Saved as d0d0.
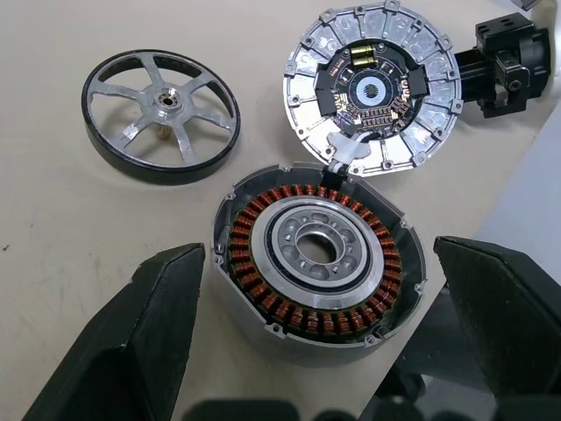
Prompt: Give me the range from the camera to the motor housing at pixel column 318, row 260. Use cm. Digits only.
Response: 14.8

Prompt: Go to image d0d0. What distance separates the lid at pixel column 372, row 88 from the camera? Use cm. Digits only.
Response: 17.4

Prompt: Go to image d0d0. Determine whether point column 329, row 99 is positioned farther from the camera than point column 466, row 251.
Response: yes

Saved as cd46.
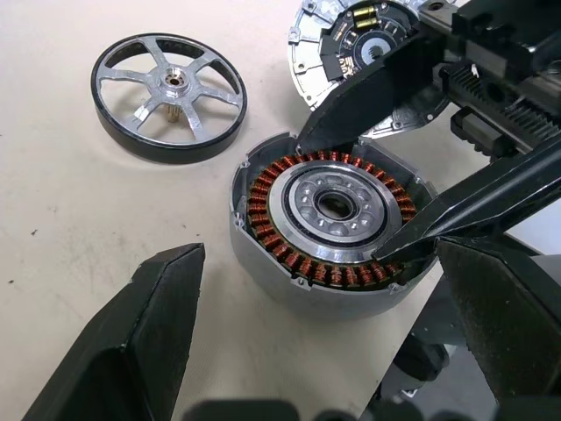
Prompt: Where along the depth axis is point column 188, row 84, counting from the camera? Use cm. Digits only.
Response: 18.5

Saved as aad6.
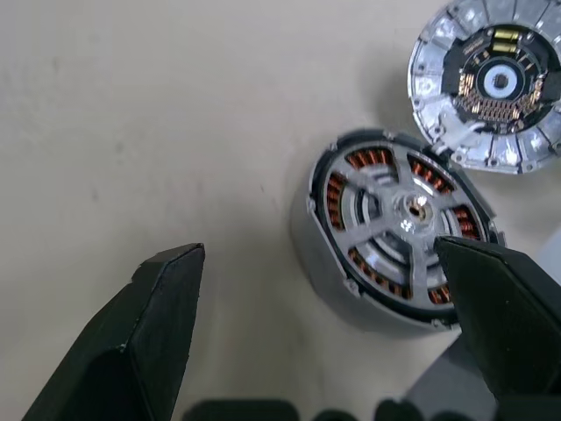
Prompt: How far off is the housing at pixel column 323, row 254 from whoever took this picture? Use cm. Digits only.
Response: 12.4

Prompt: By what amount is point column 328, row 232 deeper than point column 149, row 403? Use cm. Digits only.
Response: 6.3

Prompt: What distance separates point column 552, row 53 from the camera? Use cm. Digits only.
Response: 15.8

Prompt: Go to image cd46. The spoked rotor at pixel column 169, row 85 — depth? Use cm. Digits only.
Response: 17.9

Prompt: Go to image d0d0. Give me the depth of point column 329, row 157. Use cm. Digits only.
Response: 16.7

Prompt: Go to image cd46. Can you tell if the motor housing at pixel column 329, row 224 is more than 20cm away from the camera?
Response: no

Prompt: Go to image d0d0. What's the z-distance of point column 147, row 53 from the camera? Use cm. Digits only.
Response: 19.0

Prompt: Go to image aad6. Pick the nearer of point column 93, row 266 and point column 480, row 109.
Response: point column 93, row 266

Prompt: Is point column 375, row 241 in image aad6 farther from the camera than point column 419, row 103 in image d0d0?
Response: no

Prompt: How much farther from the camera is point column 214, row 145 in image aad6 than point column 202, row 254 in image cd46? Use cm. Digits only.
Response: 5.3

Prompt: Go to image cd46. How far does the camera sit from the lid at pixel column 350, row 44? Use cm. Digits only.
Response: 17.3

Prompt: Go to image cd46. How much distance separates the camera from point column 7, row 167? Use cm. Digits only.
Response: 15.5

